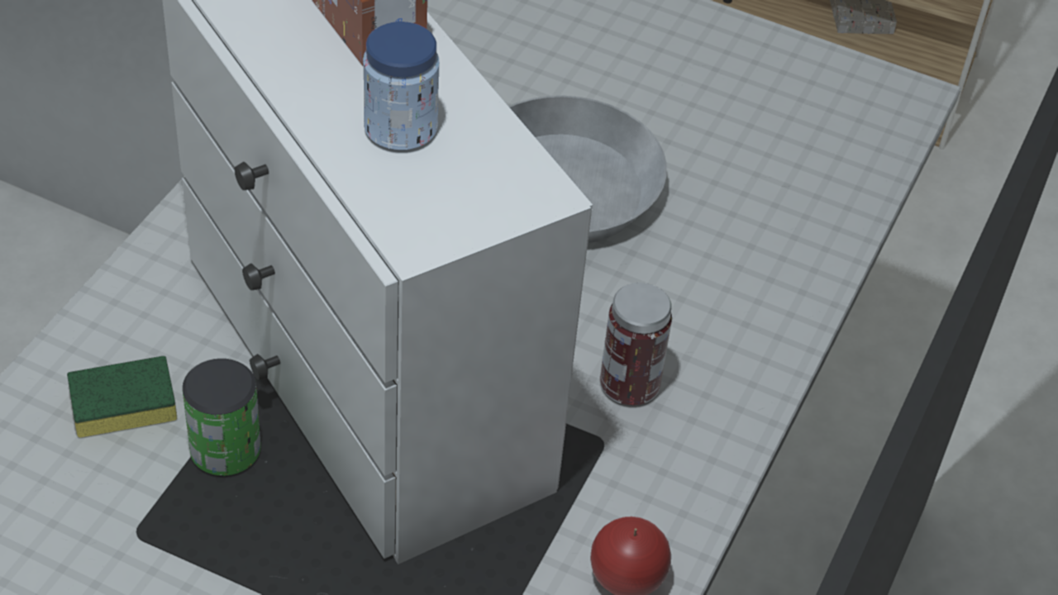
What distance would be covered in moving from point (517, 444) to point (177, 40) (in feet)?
1.73

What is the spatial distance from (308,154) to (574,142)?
700 millimetres

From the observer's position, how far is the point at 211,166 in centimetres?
188.5

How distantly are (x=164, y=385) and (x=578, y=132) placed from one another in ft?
2.11

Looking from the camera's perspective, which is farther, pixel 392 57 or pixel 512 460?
pixel 512 460

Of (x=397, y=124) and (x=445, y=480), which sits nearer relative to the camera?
(x=397, y=124)

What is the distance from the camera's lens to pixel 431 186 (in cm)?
161.3

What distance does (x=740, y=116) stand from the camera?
2340 millimetres

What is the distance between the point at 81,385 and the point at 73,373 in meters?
0.02

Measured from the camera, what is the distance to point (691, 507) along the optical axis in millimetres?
1916

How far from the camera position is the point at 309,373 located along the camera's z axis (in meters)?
1.84

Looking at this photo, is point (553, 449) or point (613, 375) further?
point (613, 375)

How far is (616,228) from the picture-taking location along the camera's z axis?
84.34 inches

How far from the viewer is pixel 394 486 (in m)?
1.76

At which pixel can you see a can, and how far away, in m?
(221, 416), 1.827 m

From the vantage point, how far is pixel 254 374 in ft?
6.29

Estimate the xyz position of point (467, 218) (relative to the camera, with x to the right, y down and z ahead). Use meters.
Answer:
(-0.054, -0.069, 1.589)

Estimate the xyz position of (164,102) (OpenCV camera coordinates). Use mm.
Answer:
(-602, -323, 3011)
